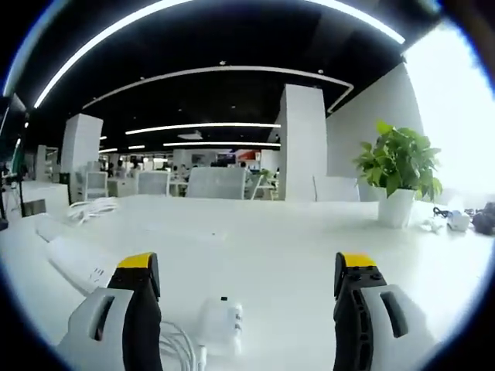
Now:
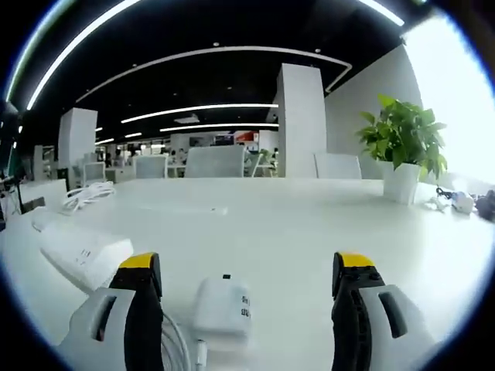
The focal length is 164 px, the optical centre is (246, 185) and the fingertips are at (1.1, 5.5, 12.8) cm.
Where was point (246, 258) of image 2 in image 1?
[242, 282]
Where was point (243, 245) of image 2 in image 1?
[240, 270]
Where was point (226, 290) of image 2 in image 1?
[223, 310]
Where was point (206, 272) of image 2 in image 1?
[206, 293]
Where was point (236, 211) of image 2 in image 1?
[236, 236]
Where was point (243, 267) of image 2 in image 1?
[240, 290]
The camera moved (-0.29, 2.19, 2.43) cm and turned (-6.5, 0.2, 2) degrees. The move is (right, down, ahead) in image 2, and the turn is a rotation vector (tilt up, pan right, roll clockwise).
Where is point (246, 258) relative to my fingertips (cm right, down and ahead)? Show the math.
Same point in image 1: (242, 282)
Lens distortion: too large to triangulate
Depth ≈ 20.0 cm
Right of the camera ≈ -0.1 cm
Down from the camera ≈ 9.6 cm
Offset = (right, down, depth) − fingertips = (-0.1, 9.6, 20.0) − (1.1, 5.5, 12.8) = (-1.2, 4.1, 7.2) cm
Would the fingertips close on that exact spot? no
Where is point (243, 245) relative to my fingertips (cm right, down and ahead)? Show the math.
Same point in image 1: (240, 270)
Lens distortion: small
With the camera's turn undone = (240, 270) rotated by (6.5, -0.2, -2) degrees = (242, 248)
Parallax in y = 248 − 245 = 3 px, too small to triangulate
Depth ≈ 23.2 cm
Right of the camera ≈ -0.5 cm
Down from the camera ≈ 8.9 cm
Offset = (right, down, depth) − fingertips = (-0.5, 8.9, 23.2) − (1.1, 5.5, 12.8) = (-1.6, 3.4, 10.4) cm
Would the fingertips close on that exact spot? no
